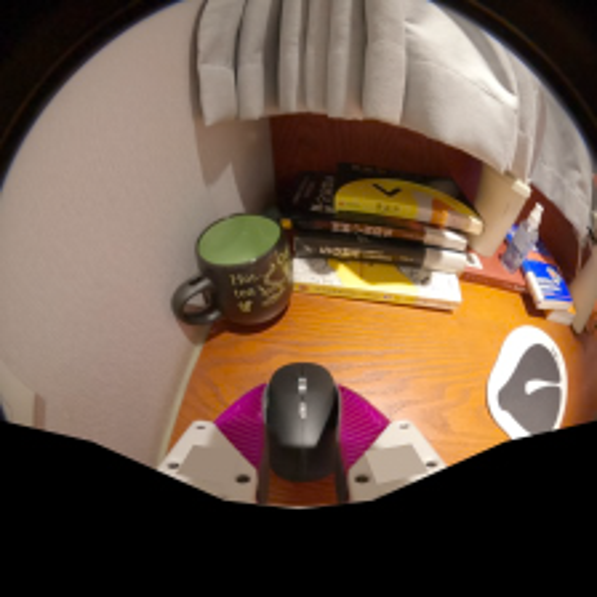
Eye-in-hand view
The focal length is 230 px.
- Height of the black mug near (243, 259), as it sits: 10cm
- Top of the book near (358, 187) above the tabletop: 9cm
